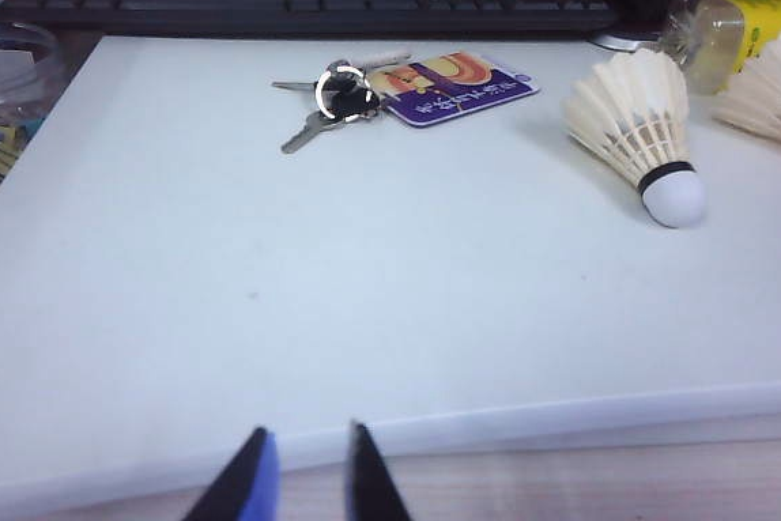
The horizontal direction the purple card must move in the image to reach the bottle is right.
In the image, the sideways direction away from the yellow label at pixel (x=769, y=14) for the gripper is left.
